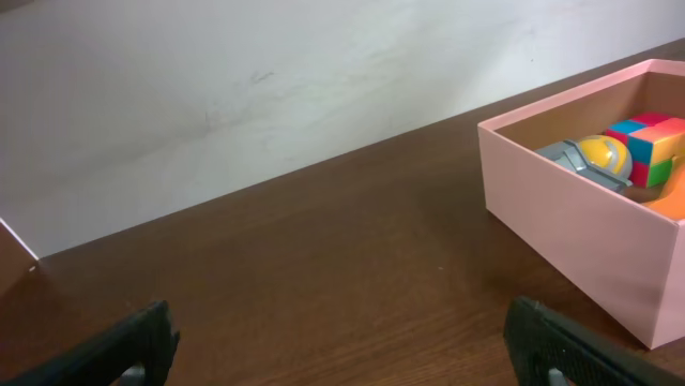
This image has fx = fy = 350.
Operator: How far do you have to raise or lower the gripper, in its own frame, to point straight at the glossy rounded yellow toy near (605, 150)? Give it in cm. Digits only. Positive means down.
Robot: 3
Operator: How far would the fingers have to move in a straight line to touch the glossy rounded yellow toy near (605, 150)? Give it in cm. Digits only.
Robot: 33
